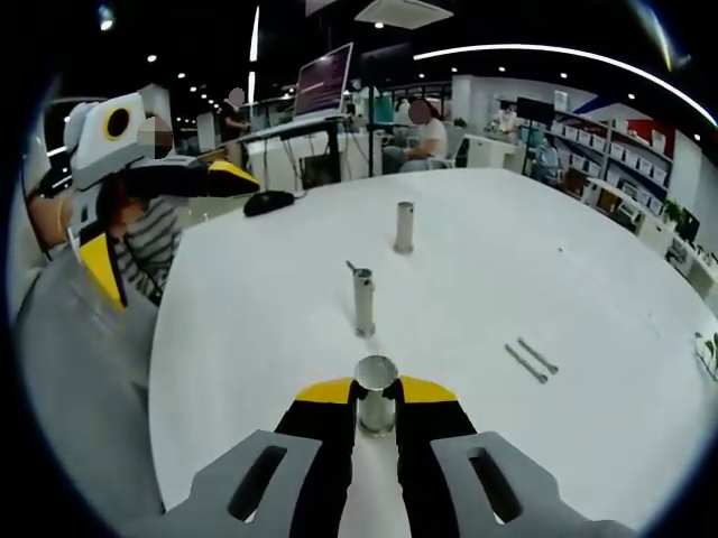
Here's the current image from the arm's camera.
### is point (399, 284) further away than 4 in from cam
yes

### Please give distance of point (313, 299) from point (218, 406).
The distance is about 5.5 in.

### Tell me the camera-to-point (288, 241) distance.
The depth is 13.1 in.

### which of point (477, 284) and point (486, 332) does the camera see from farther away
It would be point (477, 284).

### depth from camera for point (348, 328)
Maybe 8.1 in.

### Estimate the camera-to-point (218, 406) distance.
Depth: 5.3 in.

